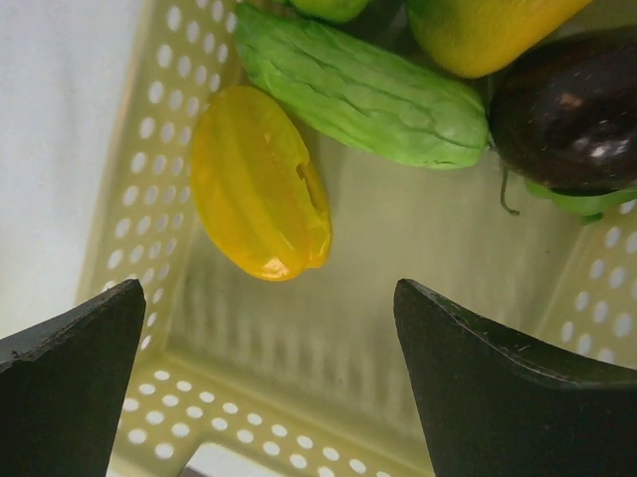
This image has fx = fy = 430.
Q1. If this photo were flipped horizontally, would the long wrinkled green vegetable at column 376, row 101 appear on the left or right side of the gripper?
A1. Left

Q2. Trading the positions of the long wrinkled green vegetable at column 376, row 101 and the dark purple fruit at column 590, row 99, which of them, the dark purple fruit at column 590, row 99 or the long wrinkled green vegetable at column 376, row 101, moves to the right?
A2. The long wrinkled green vegetable

